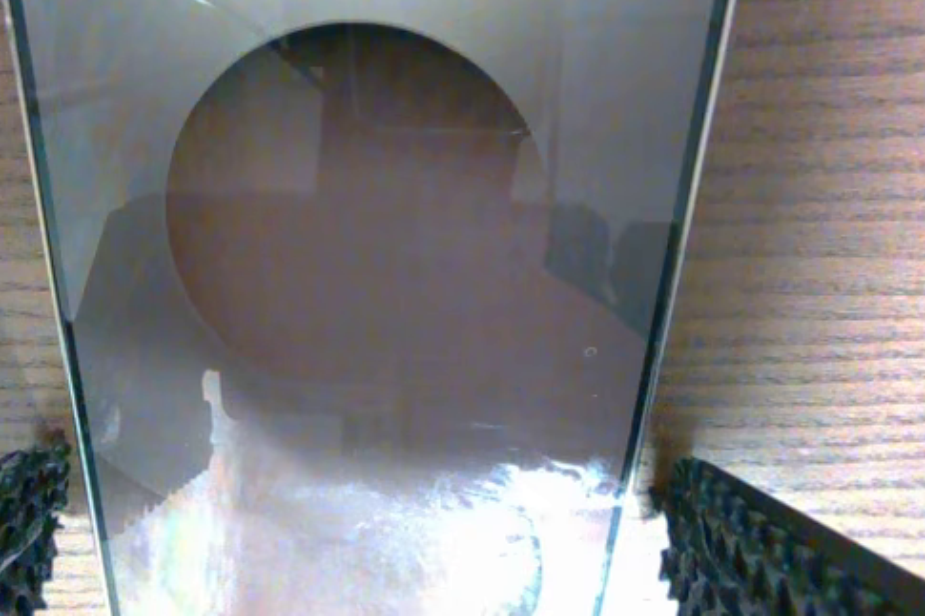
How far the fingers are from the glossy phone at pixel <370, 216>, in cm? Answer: approximately 4 cm
